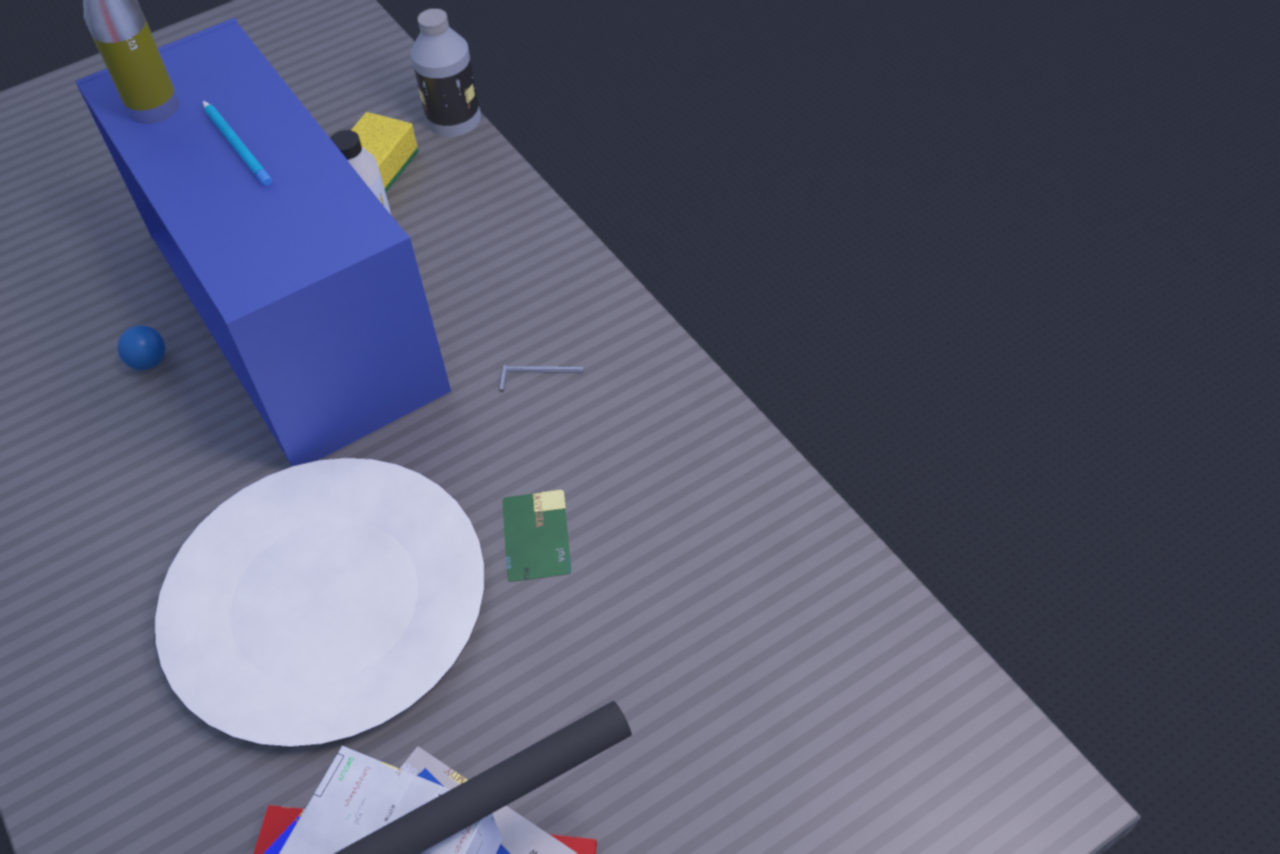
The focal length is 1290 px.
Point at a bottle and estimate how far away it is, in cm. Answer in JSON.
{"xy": [444, 77], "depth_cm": 136.1}
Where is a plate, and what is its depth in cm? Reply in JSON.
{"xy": [319, 602], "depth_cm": 106.4}
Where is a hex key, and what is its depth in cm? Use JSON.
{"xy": [534, 369], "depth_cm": 120.5}
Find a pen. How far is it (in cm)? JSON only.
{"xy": [237, 144], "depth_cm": 111.3}
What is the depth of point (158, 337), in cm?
122.0
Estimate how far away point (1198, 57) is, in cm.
278.3
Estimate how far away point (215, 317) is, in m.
1.26
